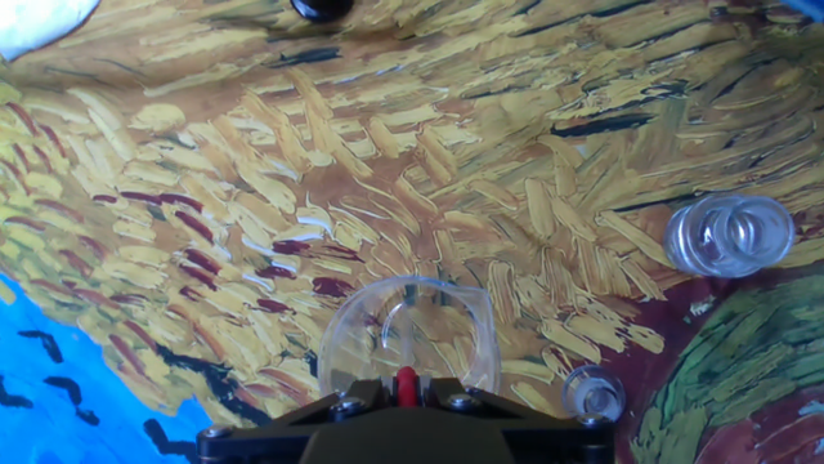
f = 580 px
The overall length of the smaller bottle at (730, 233) works out to 73 mm.
Looking at the small vial at (594, 395) and the smaller bottle at (730, 233), the camera sits closer to the smaller bottle.
In reality, the smaller bottle at (730, 233) is 46 mm wide.
